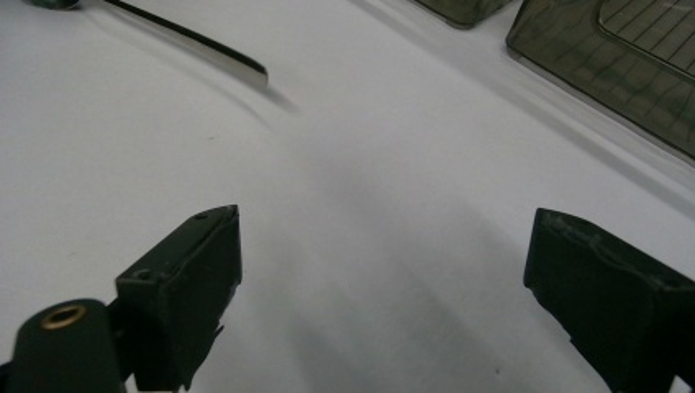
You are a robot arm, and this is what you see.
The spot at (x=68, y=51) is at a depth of 187 mm.
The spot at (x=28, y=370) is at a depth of 46 mm.
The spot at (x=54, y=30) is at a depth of 196 mm.
